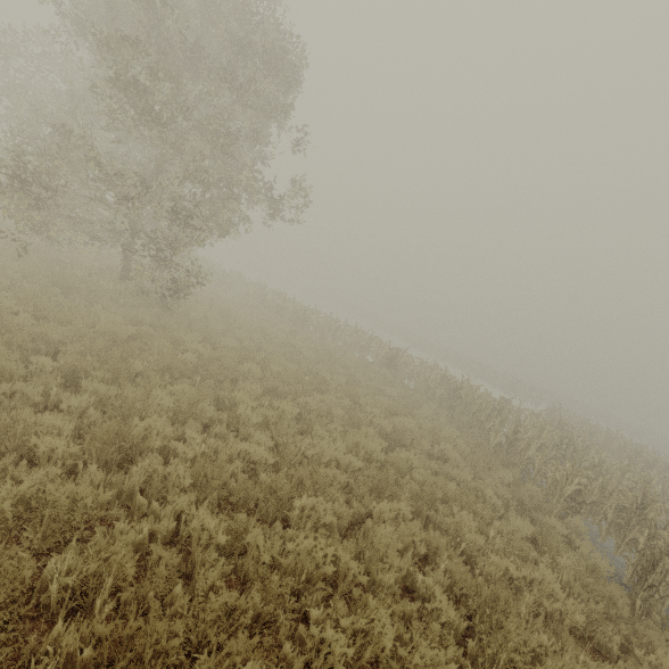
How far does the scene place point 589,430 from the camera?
2191 cm

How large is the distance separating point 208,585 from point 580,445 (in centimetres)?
1524

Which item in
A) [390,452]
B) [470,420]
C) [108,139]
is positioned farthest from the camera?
[108,139]

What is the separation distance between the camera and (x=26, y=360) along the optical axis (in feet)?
22.1

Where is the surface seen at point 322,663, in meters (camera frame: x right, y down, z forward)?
(-0.11, 3.17, 3.60)

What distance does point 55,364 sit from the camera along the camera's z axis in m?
6.66

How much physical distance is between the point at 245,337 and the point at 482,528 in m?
10.2

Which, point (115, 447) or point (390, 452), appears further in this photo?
point (390, 452)

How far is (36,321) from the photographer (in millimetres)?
8185

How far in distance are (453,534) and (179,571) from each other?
4618 millimetres

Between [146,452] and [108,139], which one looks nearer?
[146,452]

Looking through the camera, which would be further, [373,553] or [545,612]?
[545,612]

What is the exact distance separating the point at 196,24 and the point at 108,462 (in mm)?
12801

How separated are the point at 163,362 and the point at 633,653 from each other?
968cm

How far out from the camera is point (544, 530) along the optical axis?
7991 millimetres

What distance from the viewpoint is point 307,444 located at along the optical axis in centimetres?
761

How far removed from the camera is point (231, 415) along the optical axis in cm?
758

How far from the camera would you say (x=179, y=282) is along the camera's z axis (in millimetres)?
12654

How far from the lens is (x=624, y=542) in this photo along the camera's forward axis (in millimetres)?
9151

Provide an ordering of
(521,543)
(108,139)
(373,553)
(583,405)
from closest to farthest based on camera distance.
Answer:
(373,553)
(521,543)
(108,139)
(583,405)

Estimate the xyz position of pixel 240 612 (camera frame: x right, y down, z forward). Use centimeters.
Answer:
(-86, 256, 345)

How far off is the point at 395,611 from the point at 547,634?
2.46m

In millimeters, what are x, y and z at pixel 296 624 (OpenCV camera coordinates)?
(-411, 3169, 4092)
